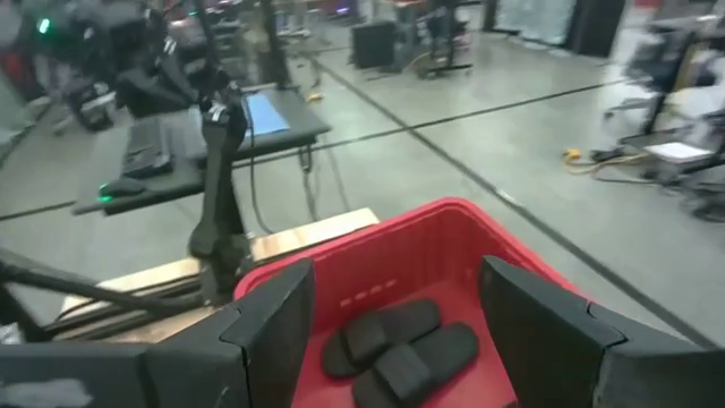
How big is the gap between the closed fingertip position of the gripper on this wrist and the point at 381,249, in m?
0.58

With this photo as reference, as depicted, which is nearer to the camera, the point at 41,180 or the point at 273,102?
the point at 273,102

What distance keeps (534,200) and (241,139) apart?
94.66 inches

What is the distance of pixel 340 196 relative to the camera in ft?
9.09

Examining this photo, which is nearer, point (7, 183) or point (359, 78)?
point (7, 183)

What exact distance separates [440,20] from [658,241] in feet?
12.77

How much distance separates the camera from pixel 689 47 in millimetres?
2657

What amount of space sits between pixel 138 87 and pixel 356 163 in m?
2.75

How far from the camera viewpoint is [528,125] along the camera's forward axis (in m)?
3.70

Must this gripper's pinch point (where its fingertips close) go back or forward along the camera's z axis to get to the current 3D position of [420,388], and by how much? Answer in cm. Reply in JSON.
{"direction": "forward", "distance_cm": 47.5}

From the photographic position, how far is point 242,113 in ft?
2.33

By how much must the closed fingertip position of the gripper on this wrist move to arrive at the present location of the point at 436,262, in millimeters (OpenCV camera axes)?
(139, 101, 662)

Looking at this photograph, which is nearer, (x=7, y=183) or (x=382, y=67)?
(x=7, y=183)

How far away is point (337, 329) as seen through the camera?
0.72m

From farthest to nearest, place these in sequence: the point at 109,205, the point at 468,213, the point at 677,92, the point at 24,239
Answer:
1. the point at 677,92
2. the point at 24,239
3. the point at 109,205
4. the point at 468,213

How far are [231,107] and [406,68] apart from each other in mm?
5139

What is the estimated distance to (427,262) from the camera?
2.485ft

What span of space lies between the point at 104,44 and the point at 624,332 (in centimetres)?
58.2

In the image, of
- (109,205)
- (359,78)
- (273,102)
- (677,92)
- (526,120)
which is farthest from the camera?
(359,78)

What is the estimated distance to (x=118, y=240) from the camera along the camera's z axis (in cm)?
247.4

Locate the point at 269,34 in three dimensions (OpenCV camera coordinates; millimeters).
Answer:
(-395, -700, 1494)

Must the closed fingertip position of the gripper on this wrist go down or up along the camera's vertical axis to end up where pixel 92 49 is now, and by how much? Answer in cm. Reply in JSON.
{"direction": "up", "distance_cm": 21.3}

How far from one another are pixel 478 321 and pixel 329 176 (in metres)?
2.41

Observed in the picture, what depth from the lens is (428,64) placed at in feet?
16.97

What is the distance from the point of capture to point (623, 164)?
2995 mm

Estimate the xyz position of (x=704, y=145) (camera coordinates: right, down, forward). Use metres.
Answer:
(2.662, -0.469, 2.852)

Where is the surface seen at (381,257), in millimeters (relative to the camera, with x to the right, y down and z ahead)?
(30, 99, 691)
